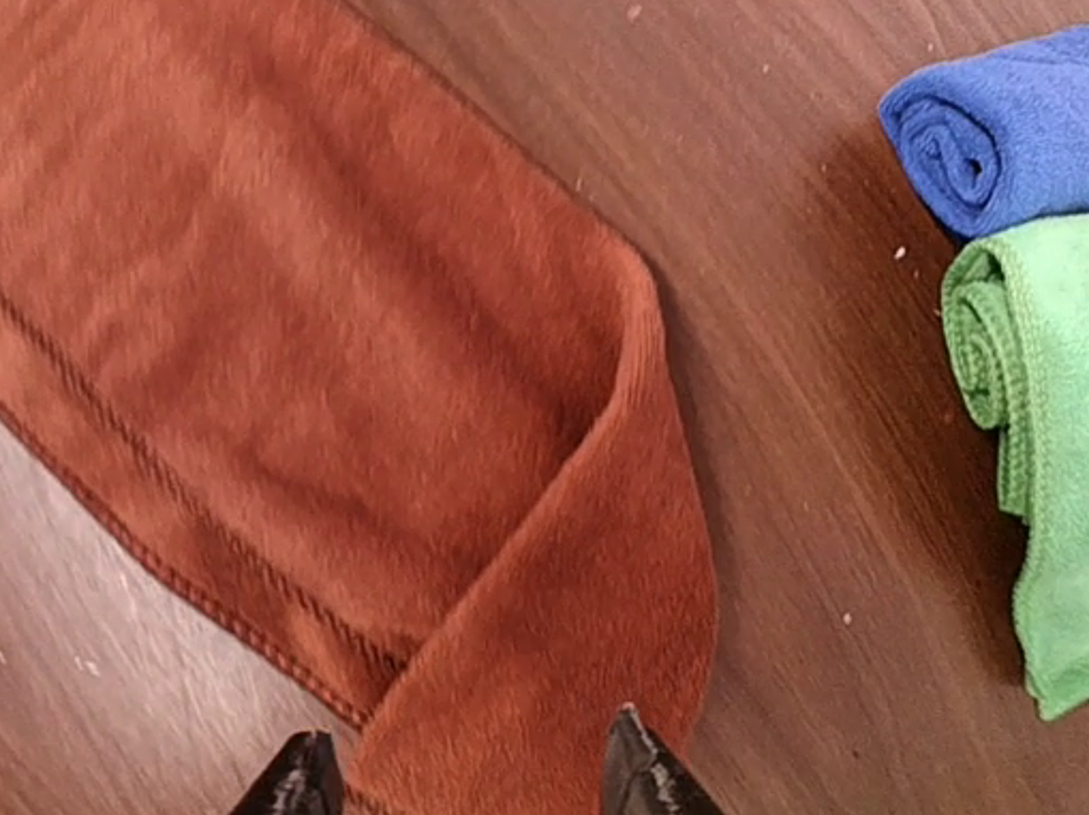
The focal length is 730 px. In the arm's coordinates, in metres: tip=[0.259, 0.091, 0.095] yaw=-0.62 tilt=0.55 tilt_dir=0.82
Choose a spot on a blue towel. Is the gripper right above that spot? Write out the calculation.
Blue towel: at (1010, 135)
Going straight down, the gripper lands at: (452, 661)
Error right in the image ~ 0.142 m
Error up in the image ~ 0.119 m
Image right, in the arm's axes = (cos(yaw), sin(yaw)) = (cos(-0.62), sin(-0.62)) = (0.814, -0.581)
Image up, in the arm's axes = (-sin(yaw), cos(yaw)) = (0.581, 0.814)
Move = error right * image right + error up * image up = 0.142 * (0.814, -0.581) + 0.119 * (0.581, 0.814) = (0.185, 0.014) m
Goal = tip + move = (0.259, 0.091) + (0.185, 0.014) = (0.444, 0.105) m
Length of the move = sqrt(0.185**2 + 0.014**2) = 0.186 m
Lined up (within 0.02 m)? 0.186 >= 0.02, so no
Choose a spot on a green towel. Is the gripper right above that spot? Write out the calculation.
Green towel: at (1038, 298)
Going straight down, the gripper lands at: (452, 661)
Error right in the image ~ 0.148 m
Error up in the image ~ 0.078 m
Image right, in the arm's axes = (cos(yaw), sin(yaw)) = (cos(-0.62), sin(-0.62)) = (0.814, -0.581)
Image up, in the arm's axes = (-sin(yaw), cos(yaw)) = (0.581, 0.814)
Move = error right * image right + error up * image up = 0.148 * (0.814, -0.581) + 0.078 * (0.581, 0.814) = (0.166, -0.022) m
Goal = tip + move = (0.259, 0.091) + (0.166, -0.022) = (0.425, 0.069) m
Length of the move = sqrt(0.166**2 + (-0.022)**2) = 0.167 m
Lined up (within 0.02 m)? 0.167 >= 0.02, so no
